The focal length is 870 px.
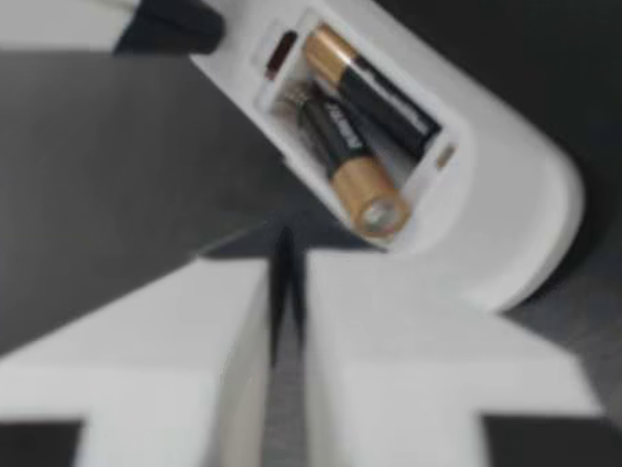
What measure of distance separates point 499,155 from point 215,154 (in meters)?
0.119

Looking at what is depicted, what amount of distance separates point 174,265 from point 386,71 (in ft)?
0.404

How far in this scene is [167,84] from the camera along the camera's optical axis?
0.308 meters

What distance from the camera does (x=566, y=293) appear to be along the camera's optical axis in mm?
210

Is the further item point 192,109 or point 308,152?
point 192,109

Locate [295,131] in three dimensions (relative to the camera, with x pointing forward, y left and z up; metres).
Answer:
(0.241, 0.004, 0.029)

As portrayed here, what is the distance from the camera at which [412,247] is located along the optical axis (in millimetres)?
210

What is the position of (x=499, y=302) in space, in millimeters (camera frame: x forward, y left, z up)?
(208, -45, -16)

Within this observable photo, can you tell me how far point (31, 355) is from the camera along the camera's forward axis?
0.070 meters

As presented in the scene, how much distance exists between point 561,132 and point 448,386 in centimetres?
15.9

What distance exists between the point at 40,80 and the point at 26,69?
0.039 ft

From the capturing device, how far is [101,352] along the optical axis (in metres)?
0.071

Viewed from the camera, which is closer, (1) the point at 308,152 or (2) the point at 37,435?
(2) the point at 37,435

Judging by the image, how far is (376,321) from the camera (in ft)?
0.258

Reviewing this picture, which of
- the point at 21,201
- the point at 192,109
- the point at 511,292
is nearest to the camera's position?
the point at 511,292

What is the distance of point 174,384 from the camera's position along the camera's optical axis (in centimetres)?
6.6

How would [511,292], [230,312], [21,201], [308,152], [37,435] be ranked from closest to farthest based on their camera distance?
[37,435] → [230,312] → [511,292] → [308,152] → [21,201]

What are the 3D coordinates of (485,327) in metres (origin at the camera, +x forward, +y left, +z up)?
(0.076, -0.015, -0.008)

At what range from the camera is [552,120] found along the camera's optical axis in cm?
21.4

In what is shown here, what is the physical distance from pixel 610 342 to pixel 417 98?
0.237 feet

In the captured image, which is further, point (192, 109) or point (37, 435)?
point (192, 109)

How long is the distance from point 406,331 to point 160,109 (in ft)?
0.814

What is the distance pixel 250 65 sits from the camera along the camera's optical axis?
0.246 metres
